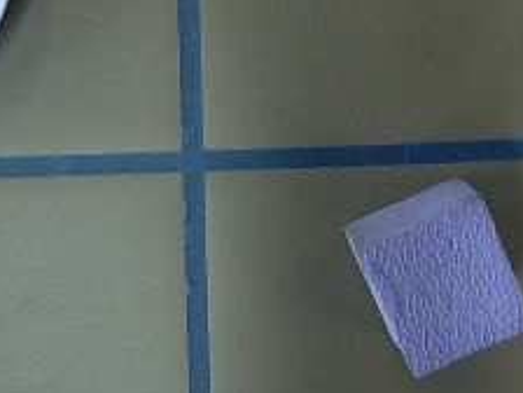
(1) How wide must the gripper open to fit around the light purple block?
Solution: 5.5 cm
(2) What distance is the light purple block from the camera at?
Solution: 44.1 cm
